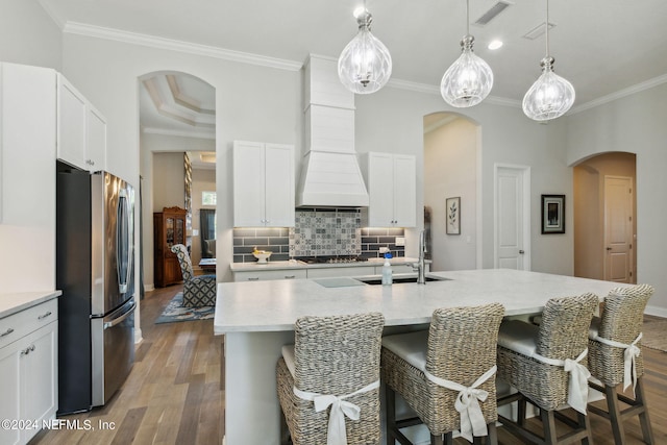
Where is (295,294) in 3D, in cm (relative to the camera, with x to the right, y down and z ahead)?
(-23, 43, 207)

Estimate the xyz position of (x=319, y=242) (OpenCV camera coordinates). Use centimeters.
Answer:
(-19, 26, 456)

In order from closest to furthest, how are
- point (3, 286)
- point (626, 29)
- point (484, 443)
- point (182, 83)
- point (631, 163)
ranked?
point (484, 443) < point (3, 286) < point (626, 29) < point (182, 83) < point (631, 163)

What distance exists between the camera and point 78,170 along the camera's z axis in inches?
105

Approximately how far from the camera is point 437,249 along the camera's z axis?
21.8 ft

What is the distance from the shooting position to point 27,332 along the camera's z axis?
6.51 feet

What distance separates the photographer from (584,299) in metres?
1.66

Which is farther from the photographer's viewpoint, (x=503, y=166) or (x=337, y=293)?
(x=503, y=166)

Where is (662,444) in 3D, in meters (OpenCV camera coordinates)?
(1.96, 1.32, 2.03)

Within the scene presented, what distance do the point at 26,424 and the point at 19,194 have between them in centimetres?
140

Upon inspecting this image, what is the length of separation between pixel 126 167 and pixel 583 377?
4.29 metres

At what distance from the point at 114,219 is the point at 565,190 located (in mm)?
6742

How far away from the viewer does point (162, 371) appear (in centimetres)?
309

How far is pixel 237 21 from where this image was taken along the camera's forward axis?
3.50 m

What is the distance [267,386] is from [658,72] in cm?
618

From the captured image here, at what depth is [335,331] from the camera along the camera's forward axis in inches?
51.0

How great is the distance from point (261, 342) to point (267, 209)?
94.4 inches

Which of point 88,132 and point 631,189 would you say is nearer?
point 88,132

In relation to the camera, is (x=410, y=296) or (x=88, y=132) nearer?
(x=410, y=296)

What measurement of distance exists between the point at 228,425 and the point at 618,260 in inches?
316

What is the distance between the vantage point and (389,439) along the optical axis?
1871 mm

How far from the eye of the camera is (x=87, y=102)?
2.79m

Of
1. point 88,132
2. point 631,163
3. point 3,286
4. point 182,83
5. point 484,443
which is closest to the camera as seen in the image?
point 484,443
